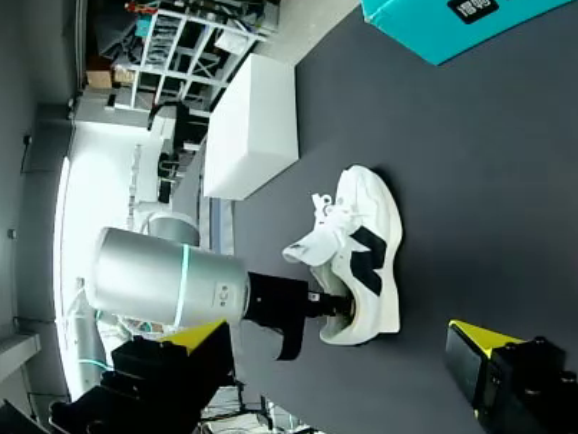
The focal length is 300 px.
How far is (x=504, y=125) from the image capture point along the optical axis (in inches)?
11.90

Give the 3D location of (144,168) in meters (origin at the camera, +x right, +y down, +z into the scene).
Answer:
(-2.284, -0.739, 4.285)

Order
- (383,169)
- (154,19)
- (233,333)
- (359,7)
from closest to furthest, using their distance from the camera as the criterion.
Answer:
(383,169) → (359,7) → (233,333) → (154,19)

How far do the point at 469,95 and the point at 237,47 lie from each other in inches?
141.59

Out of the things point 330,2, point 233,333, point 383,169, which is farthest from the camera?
point 330,2

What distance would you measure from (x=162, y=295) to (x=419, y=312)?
355 mm

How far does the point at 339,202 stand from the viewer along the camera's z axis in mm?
494

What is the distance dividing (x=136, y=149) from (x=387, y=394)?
4.389 meters

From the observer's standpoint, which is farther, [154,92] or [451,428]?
[154,92]

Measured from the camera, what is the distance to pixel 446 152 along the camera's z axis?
383 mm

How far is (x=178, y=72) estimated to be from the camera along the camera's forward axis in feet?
12.435

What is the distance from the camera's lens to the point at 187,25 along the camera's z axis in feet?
11.237

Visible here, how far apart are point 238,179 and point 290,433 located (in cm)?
197.0

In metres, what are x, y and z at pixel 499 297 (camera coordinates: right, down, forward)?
(0.258, 0.103, 0.299)

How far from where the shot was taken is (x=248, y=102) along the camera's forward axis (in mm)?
690

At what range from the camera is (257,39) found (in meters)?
3.173

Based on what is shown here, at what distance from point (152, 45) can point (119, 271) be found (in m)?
3.930

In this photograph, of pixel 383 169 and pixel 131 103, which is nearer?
pixel 383 169

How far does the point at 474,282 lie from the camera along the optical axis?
13.15 inches

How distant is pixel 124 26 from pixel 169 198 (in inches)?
91.54

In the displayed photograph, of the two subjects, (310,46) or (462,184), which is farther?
(310,46)

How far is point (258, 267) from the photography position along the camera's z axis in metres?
0.909

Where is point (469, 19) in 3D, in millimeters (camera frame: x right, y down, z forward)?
(226, -268, 282)
